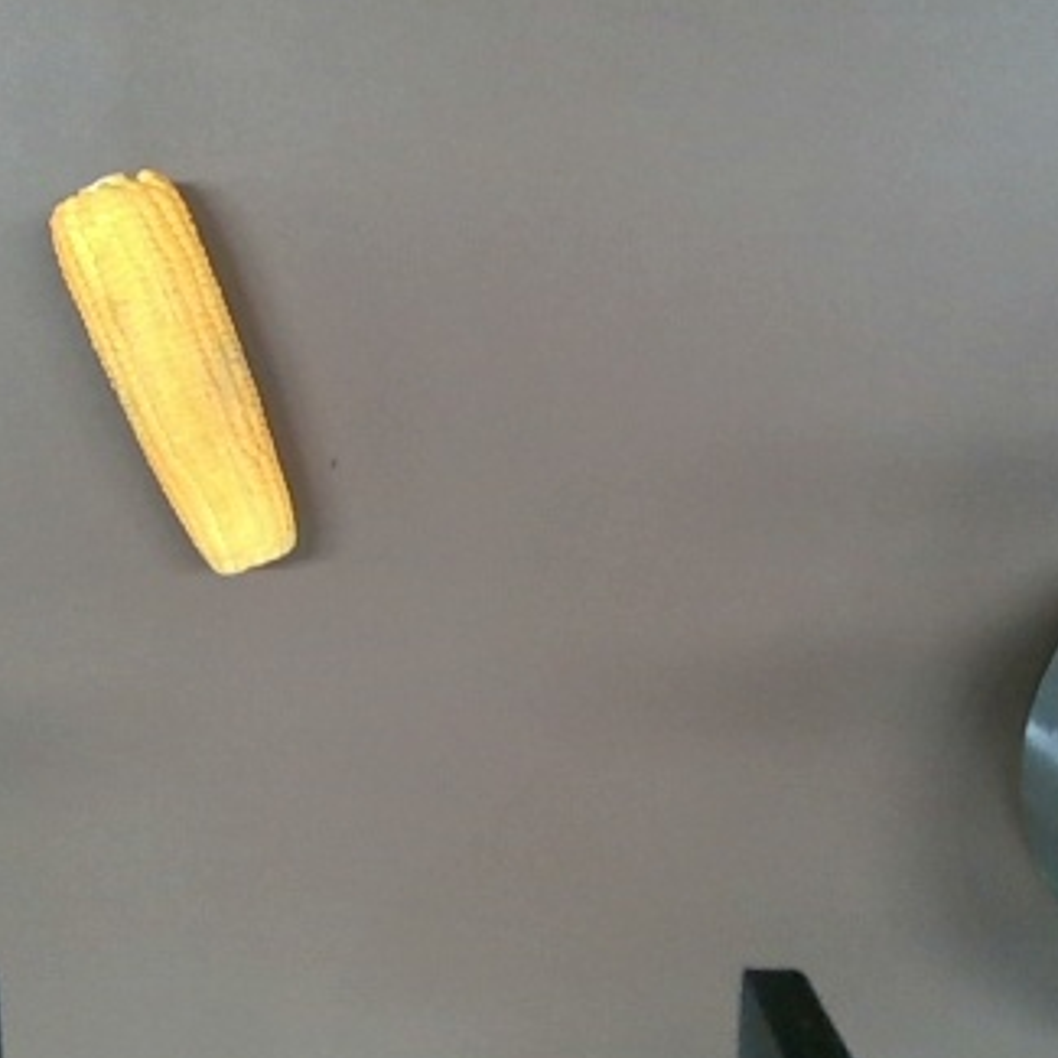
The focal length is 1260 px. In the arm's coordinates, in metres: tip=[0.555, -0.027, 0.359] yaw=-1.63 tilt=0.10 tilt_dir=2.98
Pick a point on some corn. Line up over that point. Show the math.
Corn: pixel (135, 258)
Spot straight below the gripper: (438, 494)
Offset right in the picture ≈ -0.107 m
Offset up in the picture ≈ 0.096 m
Picture right, in the arm's axes = (cos(yaw), sin(yaw)) = (cos(-1.63), sin(-1.63)) = (-0.059, -0.998)
Picture up, in the arm's axes = (-sin(yaw), cos(yaw)) = (0.998, -0.059)
Move = offset right * picture right + offset up * picture up = -0.107 * (-0.059, -0.998) + 0.096 * (0.998, -0.059) = (0.102, 0.101) m
Target = tip + move = (0.555, -0.027) + (0.102, 0.101) = (0.657, 0.074) m
Distance to move = sqrt(0.102^2 + 0.101^2) = 0.144 m
Lined up before the move (within 0.02 m)? 0.144 >= 0.02, so no
